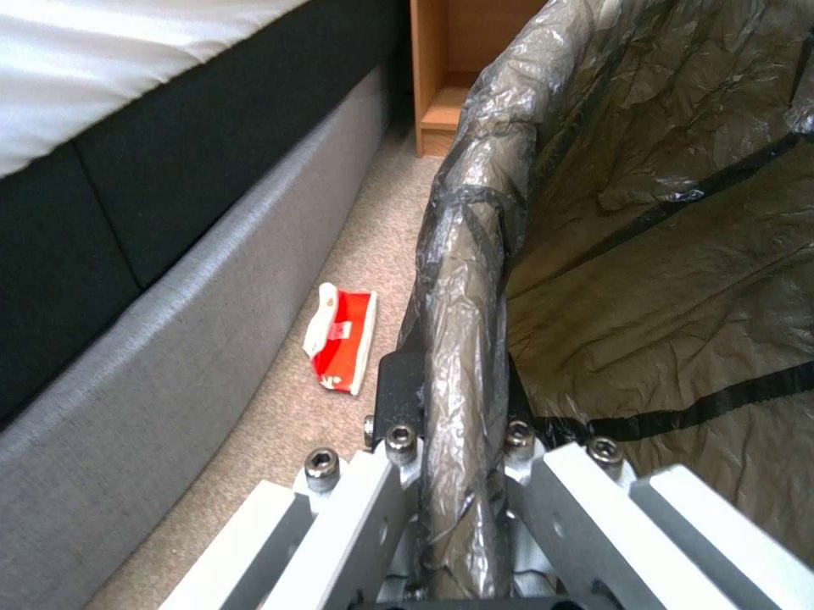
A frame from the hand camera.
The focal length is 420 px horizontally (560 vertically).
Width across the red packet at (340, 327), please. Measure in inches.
3.9 inches.
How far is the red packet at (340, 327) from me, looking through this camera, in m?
0.639 metres.
